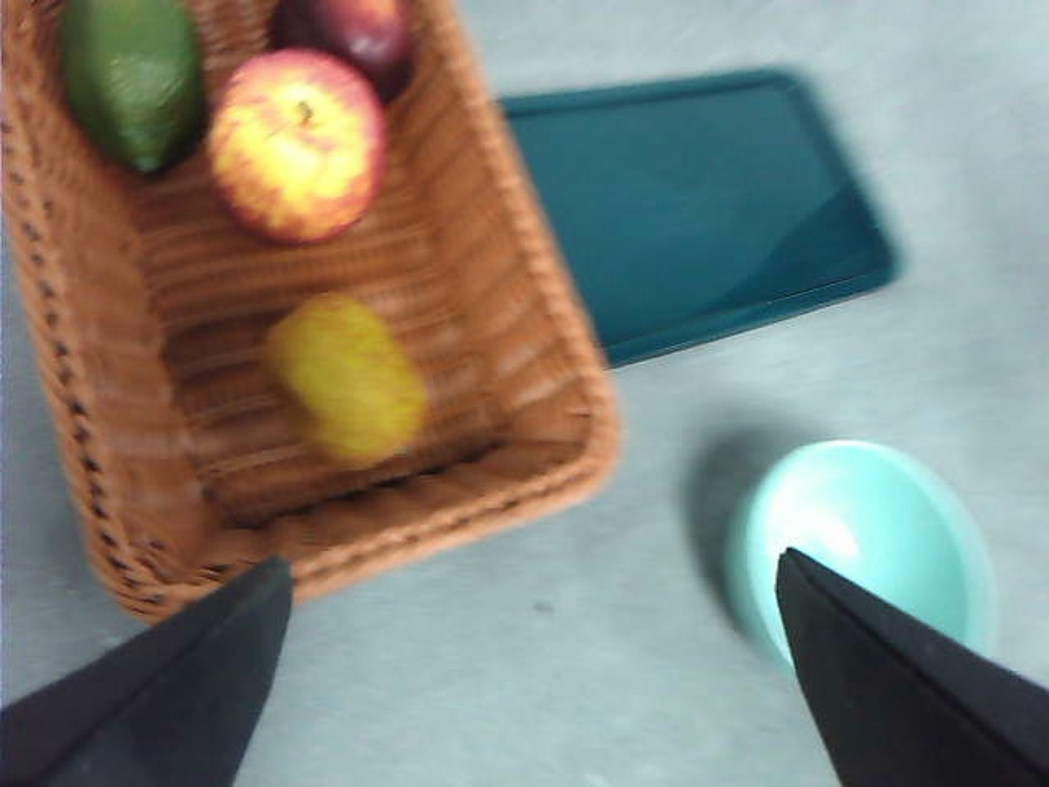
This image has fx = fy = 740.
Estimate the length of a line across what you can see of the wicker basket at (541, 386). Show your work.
Real span: about 19.6 cm
Edges: (30, 330), (536, 205)
Apparent span = sqrt((536 - 30)^2 + (330 - 205)^2) = 521 px
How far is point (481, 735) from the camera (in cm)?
31.1
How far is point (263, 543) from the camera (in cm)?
27.9
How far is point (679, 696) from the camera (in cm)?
34.2
